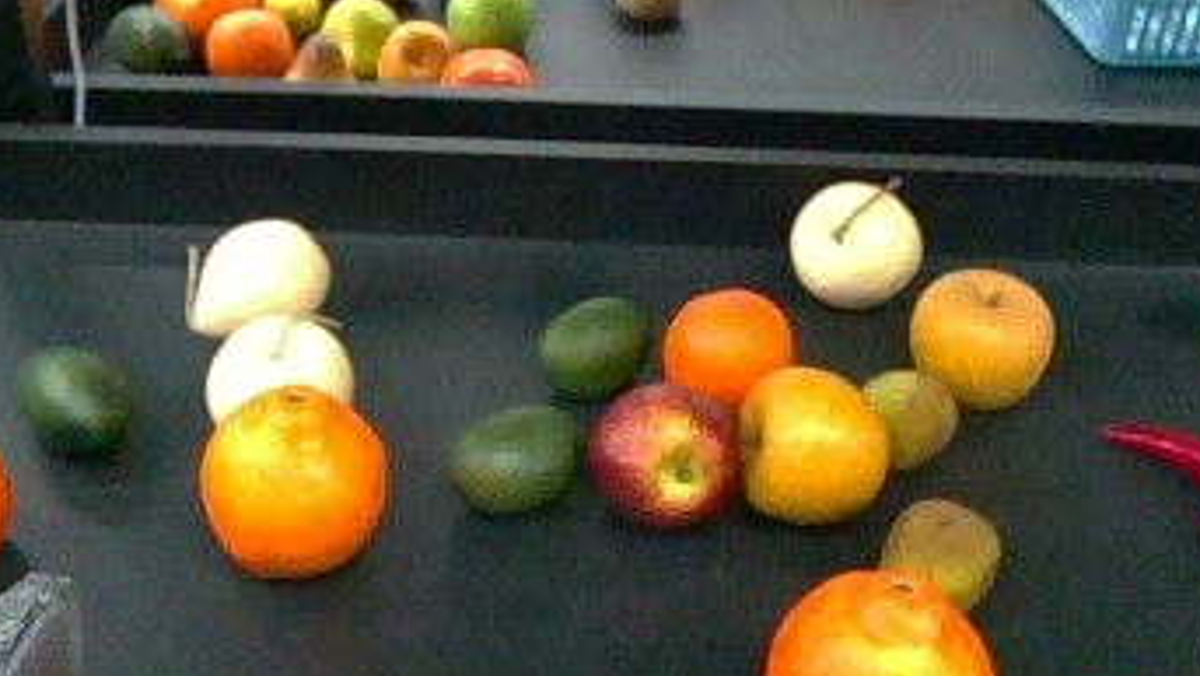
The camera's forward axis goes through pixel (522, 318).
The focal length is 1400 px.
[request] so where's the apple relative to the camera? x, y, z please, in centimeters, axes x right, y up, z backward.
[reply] (7.5, -7.2, -74.3)
